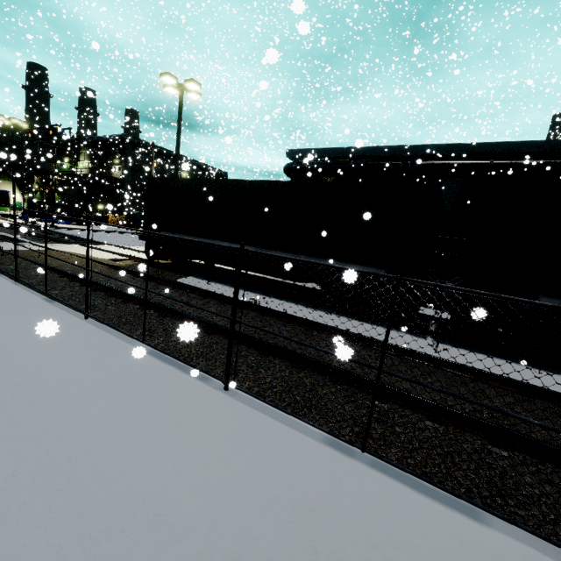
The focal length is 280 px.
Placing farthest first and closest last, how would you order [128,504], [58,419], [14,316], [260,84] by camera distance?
1. [14,316]
2. [260,84]
3. [58,419]
4. [128,504]

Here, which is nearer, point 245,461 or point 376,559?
point 376,559

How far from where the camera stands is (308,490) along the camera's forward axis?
2.75m

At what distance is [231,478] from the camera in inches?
109

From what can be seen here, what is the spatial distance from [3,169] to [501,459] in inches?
2587

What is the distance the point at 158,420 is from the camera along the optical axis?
3.44m

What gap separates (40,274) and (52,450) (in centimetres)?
837

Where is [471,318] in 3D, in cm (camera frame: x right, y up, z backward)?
(483, -97, -711)

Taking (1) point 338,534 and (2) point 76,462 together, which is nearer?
(1) point 338,534

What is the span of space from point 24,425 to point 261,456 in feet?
8.60

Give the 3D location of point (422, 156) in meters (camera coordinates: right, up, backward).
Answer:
(11.54, 10.05, -22.72)

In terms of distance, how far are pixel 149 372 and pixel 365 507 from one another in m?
3.49

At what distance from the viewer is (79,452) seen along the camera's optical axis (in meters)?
2.82

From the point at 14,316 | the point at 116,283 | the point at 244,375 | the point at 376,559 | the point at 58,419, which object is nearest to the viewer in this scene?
the point at 376,559

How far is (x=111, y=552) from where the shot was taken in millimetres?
2062

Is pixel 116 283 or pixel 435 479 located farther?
pixel 116 283

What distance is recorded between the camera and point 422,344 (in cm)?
720

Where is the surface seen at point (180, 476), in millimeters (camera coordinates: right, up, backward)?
(-969, -1892, -2709)

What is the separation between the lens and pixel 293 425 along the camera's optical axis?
12.1 ft

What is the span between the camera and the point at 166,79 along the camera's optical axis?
49.9 feet

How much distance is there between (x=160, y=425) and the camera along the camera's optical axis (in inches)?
132

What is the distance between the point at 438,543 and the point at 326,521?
0.96 m

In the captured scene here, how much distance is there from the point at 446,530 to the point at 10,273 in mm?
12188
